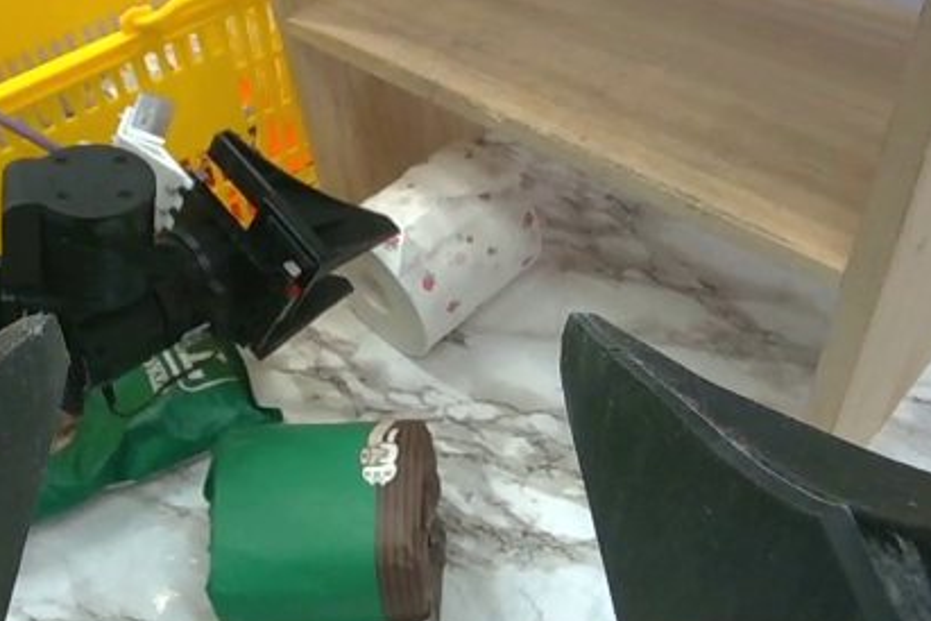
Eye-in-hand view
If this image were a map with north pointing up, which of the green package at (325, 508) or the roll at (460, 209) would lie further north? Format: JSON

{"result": "the roll"}

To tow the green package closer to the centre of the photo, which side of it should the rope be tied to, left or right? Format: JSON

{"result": "right"}

